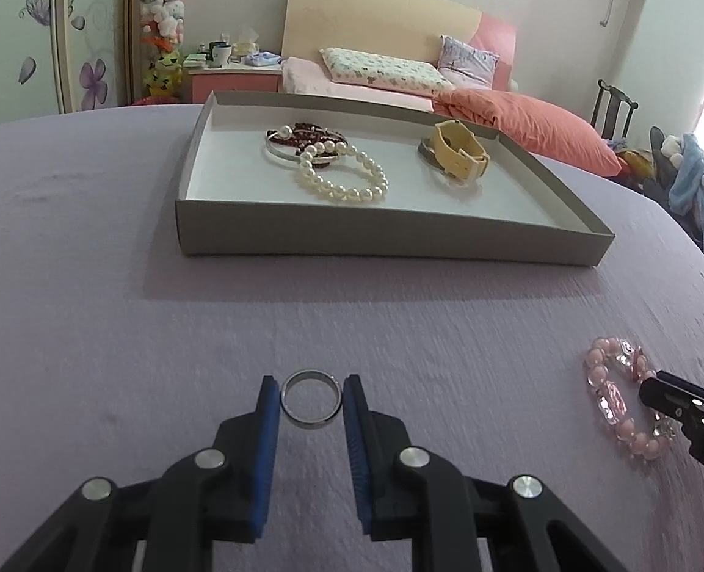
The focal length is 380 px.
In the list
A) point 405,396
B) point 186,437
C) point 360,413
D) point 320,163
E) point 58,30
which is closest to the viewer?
point 360,413

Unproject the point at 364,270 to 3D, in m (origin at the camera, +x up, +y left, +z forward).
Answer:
(0.009, -0.007, 0.211)

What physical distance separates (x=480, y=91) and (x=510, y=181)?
3.872 feet

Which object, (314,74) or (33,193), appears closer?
(33,193)

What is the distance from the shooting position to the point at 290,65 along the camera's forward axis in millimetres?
1702

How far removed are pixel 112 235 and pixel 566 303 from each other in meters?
0.302

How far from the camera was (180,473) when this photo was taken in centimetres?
6.2

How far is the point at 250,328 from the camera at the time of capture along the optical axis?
16.6cm

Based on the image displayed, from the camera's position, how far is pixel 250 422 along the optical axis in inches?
3.37

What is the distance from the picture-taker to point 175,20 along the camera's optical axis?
1413mm

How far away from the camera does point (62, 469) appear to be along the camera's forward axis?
96mm

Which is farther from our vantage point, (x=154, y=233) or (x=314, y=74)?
(x=314, y=74)

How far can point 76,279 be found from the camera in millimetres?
161

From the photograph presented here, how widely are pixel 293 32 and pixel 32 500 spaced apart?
87.30 inches

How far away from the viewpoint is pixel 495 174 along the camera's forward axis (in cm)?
36.7

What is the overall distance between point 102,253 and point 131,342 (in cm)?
7.1

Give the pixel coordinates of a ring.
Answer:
(313, 401)

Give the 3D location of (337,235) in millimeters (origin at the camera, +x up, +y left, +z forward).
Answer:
(27, 7, 201)
